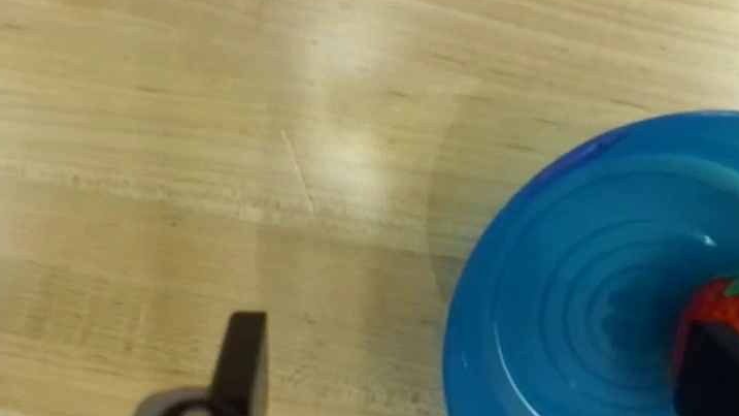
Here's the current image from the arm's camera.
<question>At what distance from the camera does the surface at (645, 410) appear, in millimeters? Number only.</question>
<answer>229</answer>
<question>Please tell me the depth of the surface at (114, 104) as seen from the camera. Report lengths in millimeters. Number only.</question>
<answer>229</answer>
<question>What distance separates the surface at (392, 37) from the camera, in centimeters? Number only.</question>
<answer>22.2</answer>
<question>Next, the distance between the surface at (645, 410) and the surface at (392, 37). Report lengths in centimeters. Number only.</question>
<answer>13.5</answer>
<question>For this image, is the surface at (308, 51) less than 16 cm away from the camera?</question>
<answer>No.</answer>
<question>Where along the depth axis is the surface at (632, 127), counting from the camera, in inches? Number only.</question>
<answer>8.2</answer>
